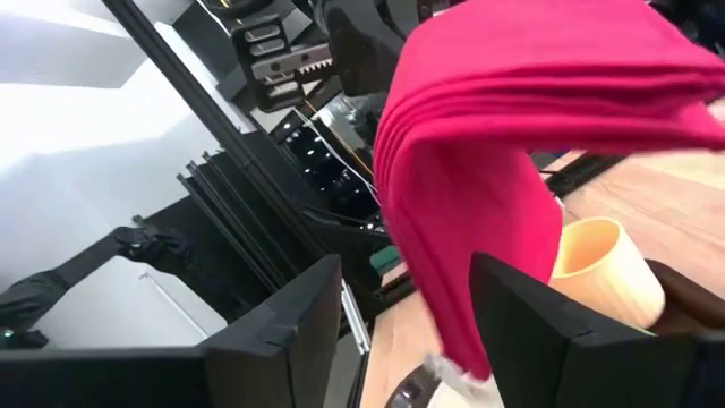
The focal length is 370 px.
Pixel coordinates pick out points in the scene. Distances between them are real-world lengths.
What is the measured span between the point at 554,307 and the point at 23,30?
11.018ft

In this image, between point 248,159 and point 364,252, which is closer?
point 248,159

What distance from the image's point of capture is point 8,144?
251.2 centimetres

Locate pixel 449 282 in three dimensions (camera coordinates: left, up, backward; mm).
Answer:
(-27, -26, -121)

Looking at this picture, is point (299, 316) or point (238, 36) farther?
point (238, 36)

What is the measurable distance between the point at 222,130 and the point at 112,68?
3123 mm

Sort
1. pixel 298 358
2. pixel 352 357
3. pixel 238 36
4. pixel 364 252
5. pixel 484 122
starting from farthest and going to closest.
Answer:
pixel 364 252 > pixel 352 357 > pixel 238 36 > pixel 484 122 > pixel 298 358

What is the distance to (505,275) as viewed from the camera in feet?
0.278

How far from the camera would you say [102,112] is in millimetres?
2885

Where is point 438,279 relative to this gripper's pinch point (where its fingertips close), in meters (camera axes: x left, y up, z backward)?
(-0.013, -0.006, -0.011)

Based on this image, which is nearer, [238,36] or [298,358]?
[298,358]

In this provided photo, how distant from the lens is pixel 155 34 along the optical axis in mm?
675

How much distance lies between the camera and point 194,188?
279.8cm

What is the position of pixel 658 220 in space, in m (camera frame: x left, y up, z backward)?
(-0.358, -0.018, -0.446)

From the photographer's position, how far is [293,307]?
7.0cm

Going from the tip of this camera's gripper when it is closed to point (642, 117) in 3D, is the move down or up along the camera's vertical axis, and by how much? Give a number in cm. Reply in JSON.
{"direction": "up", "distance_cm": 3.9}

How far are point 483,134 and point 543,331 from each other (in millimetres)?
52

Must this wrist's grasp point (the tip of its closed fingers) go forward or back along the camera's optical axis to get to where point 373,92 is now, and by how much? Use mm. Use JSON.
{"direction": "forward", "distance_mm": 114}

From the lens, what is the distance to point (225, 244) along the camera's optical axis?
2.870 metres

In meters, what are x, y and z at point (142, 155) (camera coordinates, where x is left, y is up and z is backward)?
(1.819, 0.398, -2.915)

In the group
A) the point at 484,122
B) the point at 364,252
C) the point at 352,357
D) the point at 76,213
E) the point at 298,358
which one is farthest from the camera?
the point at 76,213

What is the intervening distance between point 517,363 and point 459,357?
0.188ft

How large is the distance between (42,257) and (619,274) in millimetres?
3474

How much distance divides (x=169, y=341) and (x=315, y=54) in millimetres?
3022

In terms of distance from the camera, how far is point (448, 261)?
0.121m

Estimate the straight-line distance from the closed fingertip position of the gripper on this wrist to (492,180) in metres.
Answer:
0.048

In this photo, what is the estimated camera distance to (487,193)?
12.9cm
